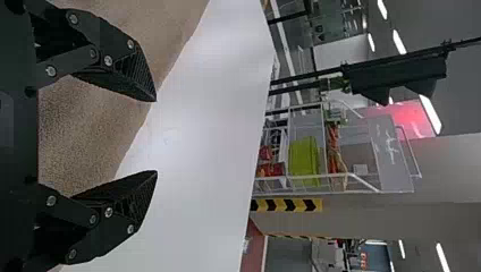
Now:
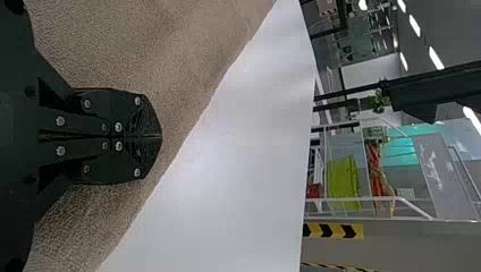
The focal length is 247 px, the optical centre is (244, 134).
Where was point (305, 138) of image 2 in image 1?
[258, 125]
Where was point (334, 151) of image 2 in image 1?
[298, 131]
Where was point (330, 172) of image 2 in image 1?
[293, 152]
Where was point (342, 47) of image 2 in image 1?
[314, 26]
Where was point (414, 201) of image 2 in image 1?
[364, 176]
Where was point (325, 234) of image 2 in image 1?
[288, 208]
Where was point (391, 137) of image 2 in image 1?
[349, 119]
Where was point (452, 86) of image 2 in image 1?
[402, 72]
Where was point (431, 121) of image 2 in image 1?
[385, 103]
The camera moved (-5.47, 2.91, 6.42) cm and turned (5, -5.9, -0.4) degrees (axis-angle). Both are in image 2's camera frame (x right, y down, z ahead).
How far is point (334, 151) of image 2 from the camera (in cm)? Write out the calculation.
Match in image 1: (298, 131)
Lens distortion: small
With the camera's turn undone = (298, 131) rotated by (-5, 5.9, 0.4) degrees = (326, 153)
Parallax in x = 326 − 334 = -8 px, too small to triangulate
Depth ≈ 215.6 cm
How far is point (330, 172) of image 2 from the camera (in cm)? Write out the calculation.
Match in image 1: (293, 152)
Lens distortion: small
With the camera's turn undone = (293, 152) rotated by (-5, 5.9, 0.4) degrees = (321, 175)
Parallax in x = 321 − 330 = -9 px, too small to triangulate
Depth ≈ 177.2 cm
